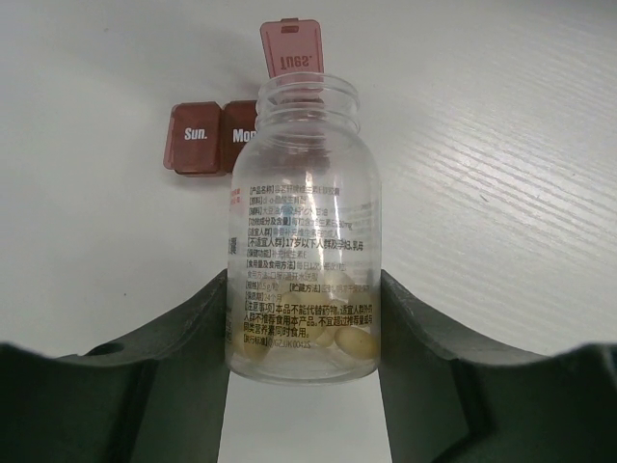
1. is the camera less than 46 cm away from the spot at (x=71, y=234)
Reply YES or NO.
YES
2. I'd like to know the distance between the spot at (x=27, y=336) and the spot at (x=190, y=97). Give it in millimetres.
181
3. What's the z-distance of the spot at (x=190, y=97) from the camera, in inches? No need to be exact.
9
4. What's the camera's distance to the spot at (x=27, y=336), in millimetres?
235
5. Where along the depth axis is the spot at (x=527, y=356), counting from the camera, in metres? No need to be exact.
0.07
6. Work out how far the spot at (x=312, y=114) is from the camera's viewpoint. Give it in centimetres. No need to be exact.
12
